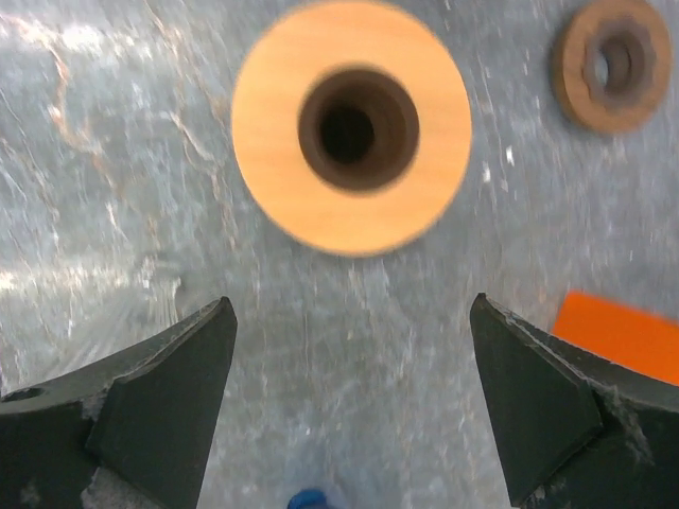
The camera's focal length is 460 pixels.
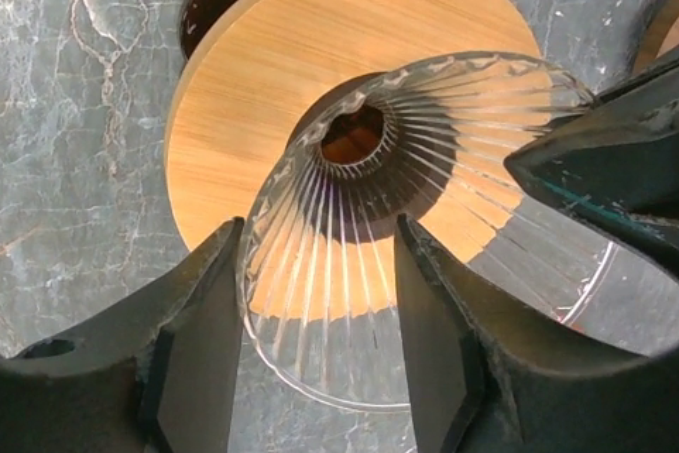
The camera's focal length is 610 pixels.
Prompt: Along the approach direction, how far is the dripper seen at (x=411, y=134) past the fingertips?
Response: 2.0 inches

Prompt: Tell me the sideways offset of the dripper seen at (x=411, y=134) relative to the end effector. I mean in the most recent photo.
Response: 1.1 inches right

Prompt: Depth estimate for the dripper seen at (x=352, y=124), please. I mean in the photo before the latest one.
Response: 9.7 inches

